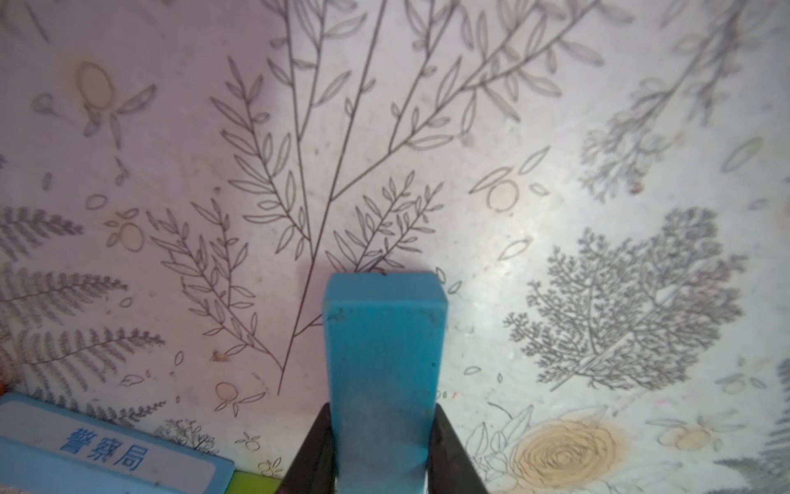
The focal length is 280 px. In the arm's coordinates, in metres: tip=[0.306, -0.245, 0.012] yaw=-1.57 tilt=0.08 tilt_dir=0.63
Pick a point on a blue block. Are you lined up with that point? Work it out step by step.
Blue block: at (385, 314)
Going straight down, the gripper lands at: (384, 412)
Error right in the picture ≈ 0.001 m
Error up in the picture ≈ 0.048 m
Picture right, in the arm's axes = (cos(yaw), sin(yaw)) = (cos(-1.57), sin(-1.57)) = (0.001, -1.000)
Picture up, in the arm's axes = (-sin(yaw), cos(yaw)) = (1.000, 0.001)
Move = error right × picture right + error up × picture up = 0.001 × (0.001, -1.000) + 0.048 × (1.000, 0.001) = (0.048, -0.001) m
Goal = tip + move = (0.306, -0.245) + (0.048, -0.001) = (0.354, -0.246) m
Length of the move = √(0.048² + (-0.001)²) = 0.048 m
Lined up (within 0.02 m)? 0.048 ≥ 0.02, so no
